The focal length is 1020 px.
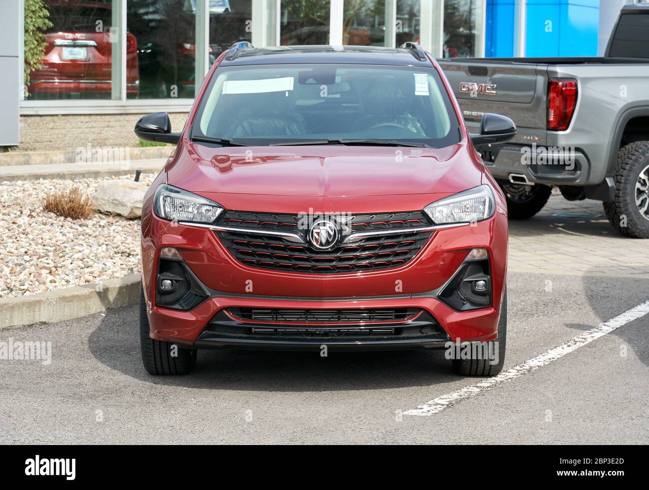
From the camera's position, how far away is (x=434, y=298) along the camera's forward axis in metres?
5.12

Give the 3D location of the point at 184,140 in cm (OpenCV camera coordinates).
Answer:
(-83, -62, 608)

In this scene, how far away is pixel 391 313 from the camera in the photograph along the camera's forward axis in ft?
16.8

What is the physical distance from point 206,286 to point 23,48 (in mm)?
9736

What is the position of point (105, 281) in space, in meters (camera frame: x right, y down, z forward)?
(-1.59, 0.27, 7.45)

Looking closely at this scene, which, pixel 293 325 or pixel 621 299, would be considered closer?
pixel 293 325

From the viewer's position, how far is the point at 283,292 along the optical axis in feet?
16.5

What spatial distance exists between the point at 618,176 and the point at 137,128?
552 cm

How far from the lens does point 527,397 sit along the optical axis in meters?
5.30

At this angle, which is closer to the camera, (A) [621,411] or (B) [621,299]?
(A) [621,411]

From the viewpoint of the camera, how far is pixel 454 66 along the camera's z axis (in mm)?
10656

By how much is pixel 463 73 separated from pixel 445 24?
10820 mm

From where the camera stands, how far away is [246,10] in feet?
56.7

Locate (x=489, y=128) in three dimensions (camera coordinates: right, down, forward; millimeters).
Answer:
(1045, -735, 6457)

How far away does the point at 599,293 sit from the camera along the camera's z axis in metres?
7.96

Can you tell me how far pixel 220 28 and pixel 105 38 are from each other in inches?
99.8

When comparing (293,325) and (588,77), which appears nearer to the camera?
(293,325)

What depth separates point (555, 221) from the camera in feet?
39.0

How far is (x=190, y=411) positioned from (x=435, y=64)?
3.01 metres

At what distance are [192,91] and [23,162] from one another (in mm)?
4383

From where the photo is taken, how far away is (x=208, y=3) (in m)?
16.5
